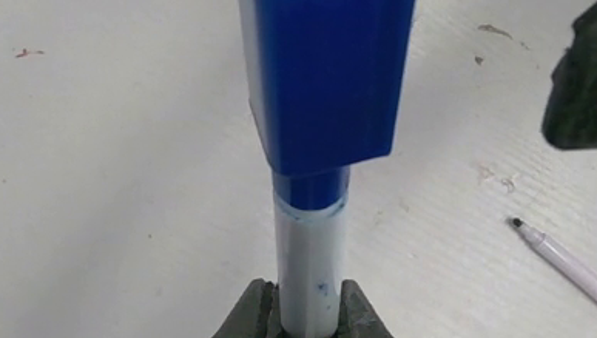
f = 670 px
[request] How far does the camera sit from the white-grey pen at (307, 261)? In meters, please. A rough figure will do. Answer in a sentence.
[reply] The z-distance from the camera to the white-grey pen at (307, 261) is 0.09 meters.
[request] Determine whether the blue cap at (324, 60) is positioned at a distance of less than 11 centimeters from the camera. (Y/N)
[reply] Y
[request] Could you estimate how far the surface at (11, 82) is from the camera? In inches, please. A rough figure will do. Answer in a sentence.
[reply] In camera coordinates, the surface at (11, 82) has a depth of 12 inches.
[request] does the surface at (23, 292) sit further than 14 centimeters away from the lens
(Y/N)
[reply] Y
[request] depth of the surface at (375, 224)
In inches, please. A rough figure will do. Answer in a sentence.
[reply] From where the picture was taken, the surface at (375, 224) is about 12 inches away.
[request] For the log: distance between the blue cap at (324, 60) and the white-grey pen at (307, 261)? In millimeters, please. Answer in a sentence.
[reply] The direct distance between the blue cap at (324, 60) and the white-grey pen at (307, 261) works out to 36 millimeters.
